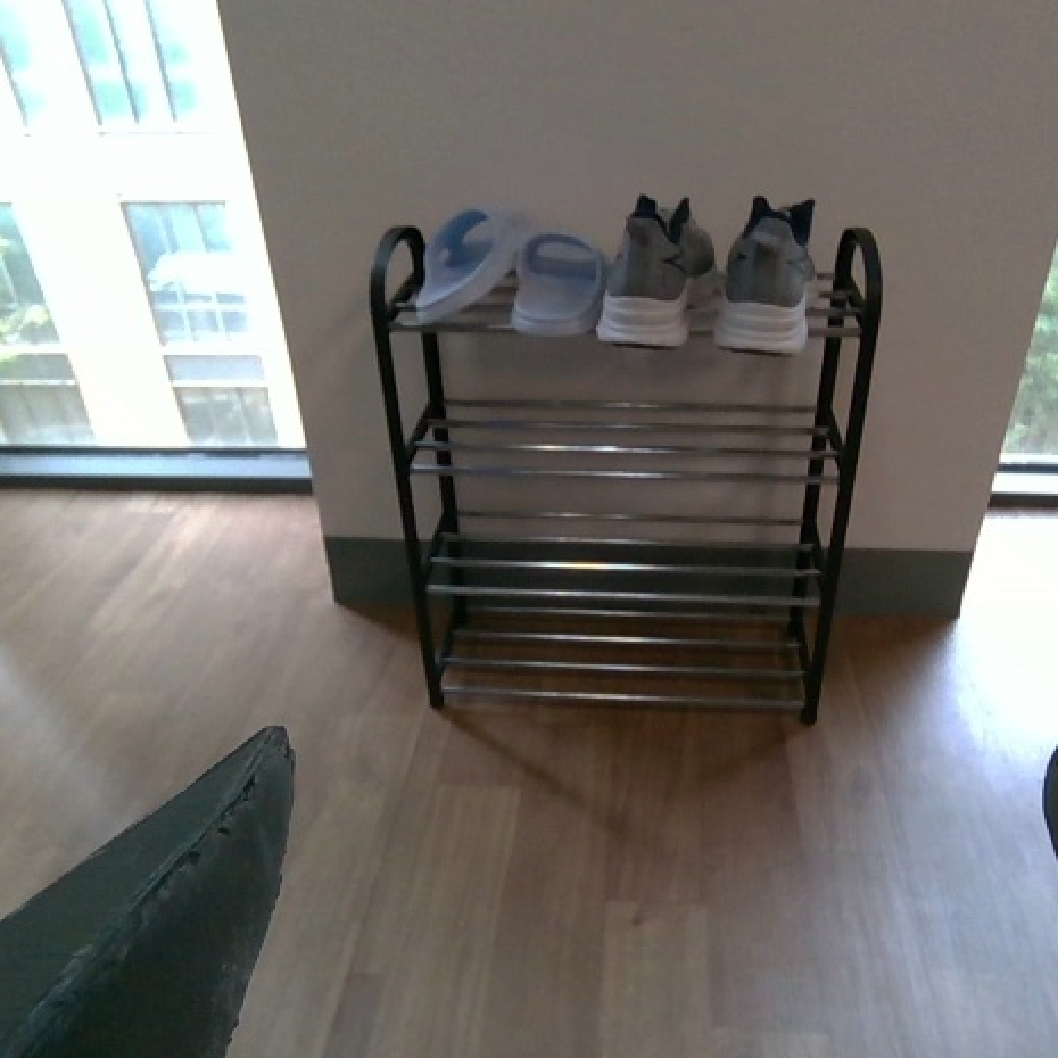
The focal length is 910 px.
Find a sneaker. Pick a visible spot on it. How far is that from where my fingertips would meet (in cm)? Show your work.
Where the fingertips would meet: pixel (667, 760), depth ≈ 10.0 cm
Sneaker: pixel (665, 271), depth ≈ 86.2 cm
Ahead = object depth − fingertip depth = 86.2 − 10.0 = 76.2 cm
Right of the fingertips ≈ 5.8 cm
Down from the fingertips ≈ -29.4 cm
Straight-line distance = √(ahead² + right² + down²) = √(76.2² + 5.8² + (-29.4)²) = 81.9 cm
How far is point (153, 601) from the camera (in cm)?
134.2
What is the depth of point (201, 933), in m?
0.080
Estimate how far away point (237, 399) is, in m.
1.650
